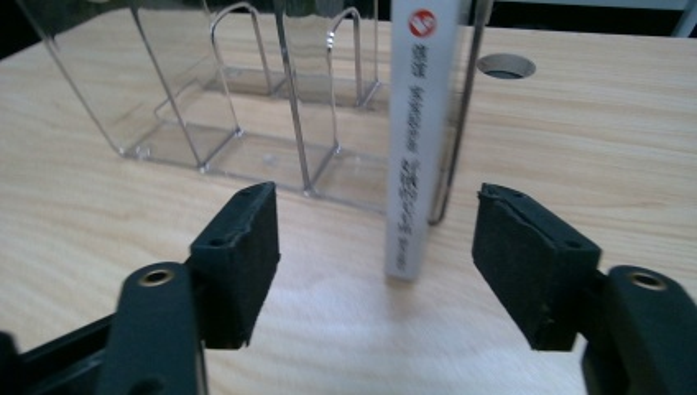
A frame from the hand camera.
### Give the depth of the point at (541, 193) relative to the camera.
0.210 metres from the camera.

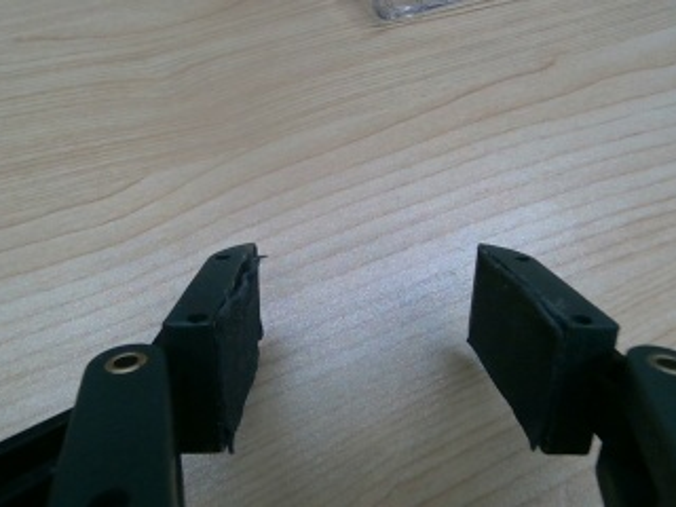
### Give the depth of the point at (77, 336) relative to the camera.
0.112 metres from the camera.

